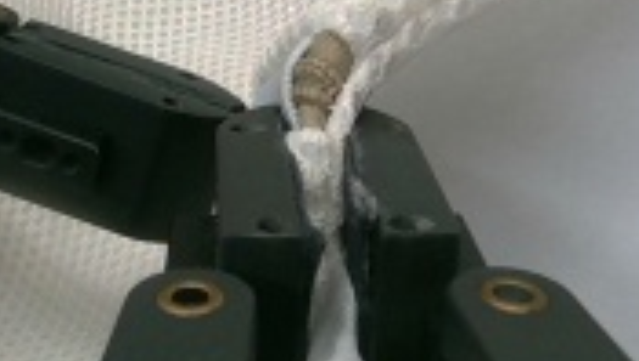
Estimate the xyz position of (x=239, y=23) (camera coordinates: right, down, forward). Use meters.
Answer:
(-0.022, -0.043, 0.213)

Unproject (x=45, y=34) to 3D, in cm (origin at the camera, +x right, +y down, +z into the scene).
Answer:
(-4.5, -2.4, 12.5)

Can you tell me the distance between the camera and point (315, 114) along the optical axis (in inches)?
4.01

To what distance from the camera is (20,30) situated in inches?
4.83

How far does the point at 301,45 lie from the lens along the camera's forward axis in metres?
0.111

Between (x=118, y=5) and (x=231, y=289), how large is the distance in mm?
175

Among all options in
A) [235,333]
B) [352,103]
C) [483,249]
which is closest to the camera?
[235,333]

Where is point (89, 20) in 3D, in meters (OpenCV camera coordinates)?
(-0.068, -0.047, 0.227)

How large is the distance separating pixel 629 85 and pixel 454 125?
0.038m

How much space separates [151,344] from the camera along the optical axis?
65 millimetres

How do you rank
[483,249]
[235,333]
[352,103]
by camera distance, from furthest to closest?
[483,249]
[352,103]
[235,333]

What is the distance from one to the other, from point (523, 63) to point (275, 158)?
4.39 inches

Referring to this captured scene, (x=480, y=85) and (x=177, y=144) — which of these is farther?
(x=480, y=85)

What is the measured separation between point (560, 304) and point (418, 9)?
56 millimetres

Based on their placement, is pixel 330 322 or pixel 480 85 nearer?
pixel 330 322

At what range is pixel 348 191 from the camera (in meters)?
0.092

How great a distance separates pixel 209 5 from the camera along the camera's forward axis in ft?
0.725

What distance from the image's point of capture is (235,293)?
72 mm

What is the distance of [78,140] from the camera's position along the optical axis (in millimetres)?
116

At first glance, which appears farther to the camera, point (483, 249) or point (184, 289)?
point (483, 249)

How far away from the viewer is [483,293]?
0.074m

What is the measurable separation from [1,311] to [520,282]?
0.139 metres

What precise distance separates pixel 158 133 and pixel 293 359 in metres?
0.049
